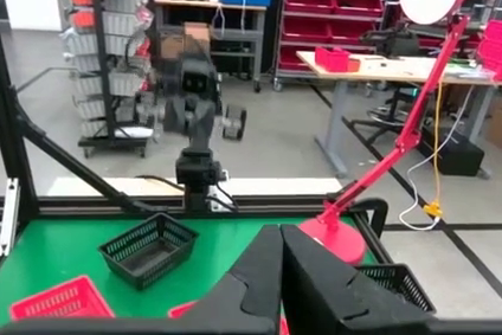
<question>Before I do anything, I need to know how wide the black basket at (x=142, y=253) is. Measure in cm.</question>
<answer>15.3</answer>
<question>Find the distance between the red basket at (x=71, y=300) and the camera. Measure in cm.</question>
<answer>58.8</answer>
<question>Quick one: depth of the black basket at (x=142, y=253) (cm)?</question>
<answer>72.8</answer>
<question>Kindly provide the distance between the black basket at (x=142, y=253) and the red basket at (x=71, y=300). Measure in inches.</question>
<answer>6.5</answer>
